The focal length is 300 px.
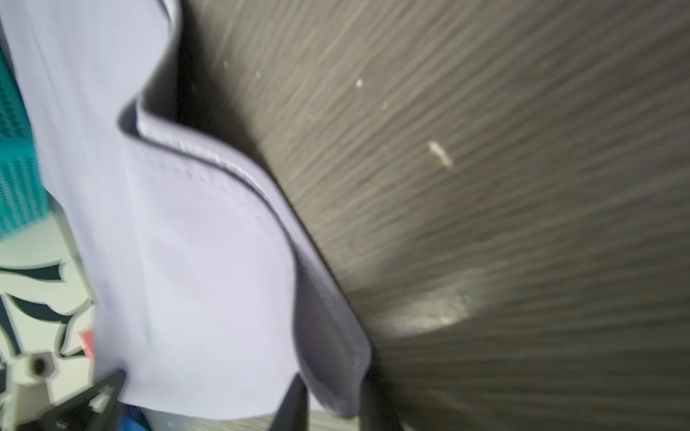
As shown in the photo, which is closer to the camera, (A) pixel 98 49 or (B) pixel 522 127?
(B) pixel 522 127

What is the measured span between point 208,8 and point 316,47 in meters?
0.042

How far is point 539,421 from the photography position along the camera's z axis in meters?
0.061

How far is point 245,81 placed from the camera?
0.085 meters

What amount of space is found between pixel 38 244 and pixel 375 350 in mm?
882

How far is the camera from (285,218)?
3.66 inches

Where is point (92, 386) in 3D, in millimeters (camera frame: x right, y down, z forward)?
(-273, 173, 313)

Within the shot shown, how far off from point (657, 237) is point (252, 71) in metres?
0.090

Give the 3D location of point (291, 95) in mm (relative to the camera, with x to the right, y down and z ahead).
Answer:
(-14, -29, 77)

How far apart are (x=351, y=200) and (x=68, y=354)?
85.0 centimetres

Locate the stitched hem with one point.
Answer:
(217, 161)

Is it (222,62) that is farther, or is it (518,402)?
(222,62)

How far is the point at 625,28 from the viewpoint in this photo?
4.0cm

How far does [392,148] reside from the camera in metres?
0.064

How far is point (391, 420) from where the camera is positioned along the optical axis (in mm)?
71

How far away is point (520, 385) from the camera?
0.203ft

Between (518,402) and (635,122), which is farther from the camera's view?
(518,402)

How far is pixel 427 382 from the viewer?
0.078 meters
